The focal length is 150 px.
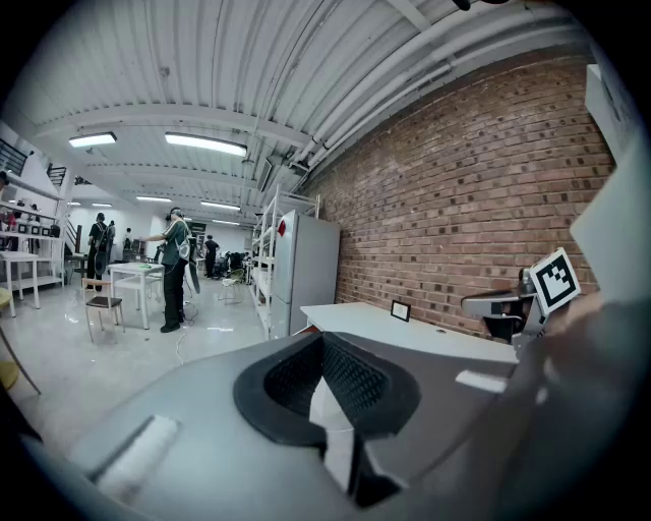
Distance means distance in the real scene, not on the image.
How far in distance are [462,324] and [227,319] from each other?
2926mm

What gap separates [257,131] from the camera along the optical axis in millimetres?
1630

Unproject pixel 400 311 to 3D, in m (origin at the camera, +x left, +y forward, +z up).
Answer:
(-0.504, 0.925, -0.350)

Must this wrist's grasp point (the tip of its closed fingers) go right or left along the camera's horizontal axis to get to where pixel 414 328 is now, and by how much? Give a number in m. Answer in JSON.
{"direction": "right", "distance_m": 0.512}

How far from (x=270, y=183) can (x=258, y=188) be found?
48.0cm

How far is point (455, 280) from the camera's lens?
2.429 ft

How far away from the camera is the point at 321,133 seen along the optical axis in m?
1.498

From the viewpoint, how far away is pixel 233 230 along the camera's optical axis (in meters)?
4.387

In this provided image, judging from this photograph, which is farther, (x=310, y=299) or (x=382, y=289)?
(x=310, y=299)

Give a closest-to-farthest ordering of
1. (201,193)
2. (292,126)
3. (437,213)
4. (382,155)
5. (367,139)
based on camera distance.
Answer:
(437,213)
(382,155)
(367,139)
(292,126)
(201,193)

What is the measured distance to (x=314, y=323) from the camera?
83.8cm

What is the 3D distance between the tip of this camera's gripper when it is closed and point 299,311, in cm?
137.3

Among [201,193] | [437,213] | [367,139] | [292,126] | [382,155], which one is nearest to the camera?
[437,213]

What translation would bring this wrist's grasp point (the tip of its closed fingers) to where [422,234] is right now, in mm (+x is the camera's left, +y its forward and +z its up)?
(-668, 832, 221)

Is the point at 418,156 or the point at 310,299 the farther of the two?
the point at 310,299

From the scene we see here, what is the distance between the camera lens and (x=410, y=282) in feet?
3.256

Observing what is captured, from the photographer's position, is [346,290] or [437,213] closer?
[437,213]

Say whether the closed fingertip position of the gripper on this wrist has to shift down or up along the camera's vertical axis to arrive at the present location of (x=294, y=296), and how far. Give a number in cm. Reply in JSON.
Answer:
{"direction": "down", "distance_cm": 28.8}

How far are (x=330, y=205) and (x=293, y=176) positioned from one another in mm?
1168

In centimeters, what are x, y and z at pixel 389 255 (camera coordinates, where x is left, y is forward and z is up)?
(-52.0, 116.9, 2.5)

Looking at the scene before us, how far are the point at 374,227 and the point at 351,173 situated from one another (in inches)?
31.66

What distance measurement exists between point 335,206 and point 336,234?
19.97 inches

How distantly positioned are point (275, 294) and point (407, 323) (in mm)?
1301

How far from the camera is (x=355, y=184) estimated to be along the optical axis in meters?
1.583

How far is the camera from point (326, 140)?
1826mm

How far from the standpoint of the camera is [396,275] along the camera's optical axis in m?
1.098

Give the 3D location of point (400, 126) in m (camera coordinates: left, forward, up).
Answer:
(-0.705, 1.072, 1.224)
